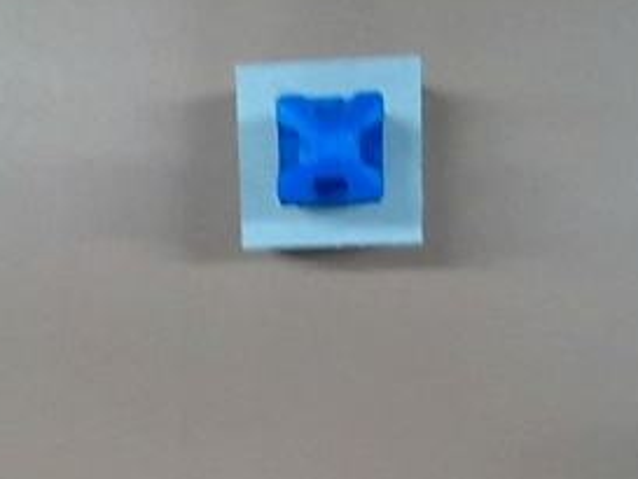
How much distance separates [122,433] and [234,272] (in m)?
0.122

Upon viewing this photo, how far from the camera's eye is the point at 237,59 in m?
0.533

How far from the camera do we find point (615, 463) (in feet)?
1.761

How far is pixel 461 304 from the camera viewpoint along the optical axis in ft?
1.757

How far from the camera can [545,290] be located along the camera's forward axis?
1.754 feet

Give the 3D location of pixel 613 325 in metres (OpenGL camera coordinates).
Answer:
(0.169, -0.051, -0.535)

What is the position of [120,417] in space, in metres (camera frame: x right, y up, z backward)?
(-0.123, -0.109, -0.539)

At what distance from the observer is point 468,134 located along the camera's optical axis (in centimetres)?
53.3

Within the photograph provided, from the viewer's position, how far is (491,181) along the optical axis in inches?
20.99

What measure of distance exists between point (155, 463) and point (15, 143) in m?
0.212

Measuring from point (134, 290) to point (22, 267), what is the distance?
71 mm

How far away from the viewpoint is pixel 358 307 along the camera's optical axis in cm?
53.6

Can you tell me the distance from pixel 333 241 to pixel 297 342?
0.073m

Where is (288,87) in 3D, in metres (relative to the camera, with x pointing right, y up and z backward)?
(-0.016, 0.074, -0.459)

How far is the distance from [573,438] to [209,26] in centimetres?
32.1

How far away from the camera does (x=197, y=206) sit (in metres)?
0.535

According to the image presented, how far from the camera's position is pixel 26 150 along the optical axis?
535 millimetres

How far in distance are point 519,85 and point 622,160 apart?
7.2cm
